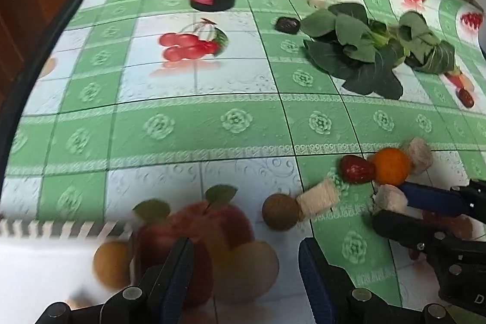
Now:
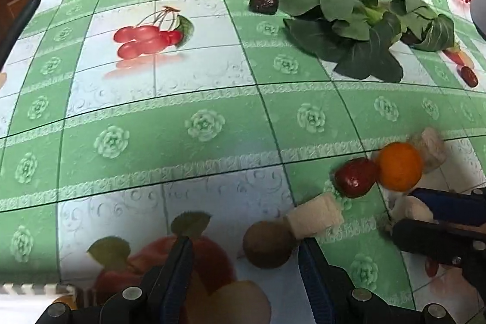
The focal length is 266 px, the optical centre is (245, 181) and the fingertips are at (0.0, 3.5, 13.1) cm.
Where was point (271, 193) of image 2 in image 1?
[285, 177]
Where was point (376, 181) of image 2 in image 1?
[371, 174]
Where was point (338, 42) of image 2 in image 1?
[349, 62]
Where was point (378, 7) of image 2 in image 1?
[386, 33]
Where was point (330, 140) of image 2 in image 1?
[334, 141]
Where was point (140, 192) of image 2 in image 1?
[182, 167]
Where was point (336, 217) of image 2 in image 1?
[335, 200]
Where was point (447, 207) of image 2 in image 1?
[426, 199]
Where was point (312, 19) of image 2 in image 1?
[327, 41]
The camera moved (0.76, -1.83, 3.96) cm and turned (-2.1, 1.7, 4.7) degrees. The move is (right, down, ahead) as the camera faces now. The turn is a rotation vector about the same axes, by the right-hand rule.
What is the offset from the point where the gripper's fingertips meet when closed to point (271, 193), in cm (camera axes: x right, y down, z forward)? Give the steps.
Same point in image 1: (285, 177)
Lens distortion: small
With the camera's turn undone = (285, 177) rotated by (2.1, -1.7, -4.7) degrees = (276, 164)
Parallax in y = 164 - 193 = -29 px
Pixels from centre = 164 - 181 = -17 px
Depth = (focal length · move down - pixels from centre · move ahead) / parallax = (266 · (-1.83) - (-17) · 3.96) / (-29) = (-486.78 - (-67.32)) / (-29) = -419.46 / (-29) = 14.5 cm
Right of the camera = (x - centre x) · depth / focal length = (271 - 245) · 14.5 / 266 = 1.4 cm
Down from the camera = (y - centre y) · depth / focal length = (193 - 181) · 14.5 / 266 = 0.7 cm
Offset = (right, down, depth) - fingertips = (1.4, 0.7, 14.5) - (0.0, 3.5, 13.1) = (1.4, -2.8, 1.4) cm
Between the fingers? no
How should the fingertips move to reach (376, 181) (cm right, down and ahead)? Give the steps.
Same point in image 1: (371, 174)
Lens distortion: too large to triangulate
Depth by eye ≈ 15.4 cm
Right of the camera ≈ 8.4 cm
Down from the camera ≈ 0.0 cm
Offset = (right, down, depth) - fingertips = (8.4, 0.0, 15.4) - (0.0, 3.5, 13.1) = (8.4, -3.5, 2.3) cm
Between the fingers? no
